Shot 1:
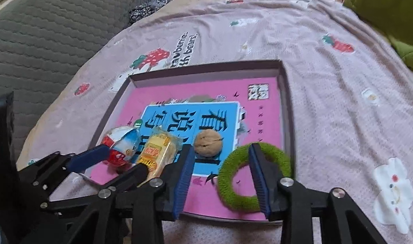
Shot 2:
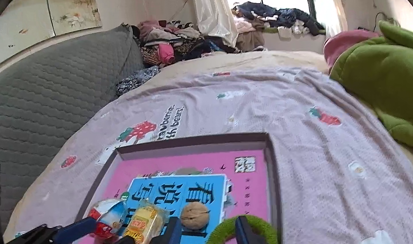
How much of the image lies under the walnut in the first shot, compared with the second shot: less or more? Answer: more
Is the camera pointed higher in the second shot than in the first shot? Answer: yes
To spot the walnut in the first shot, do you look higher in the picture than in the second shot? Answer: yes
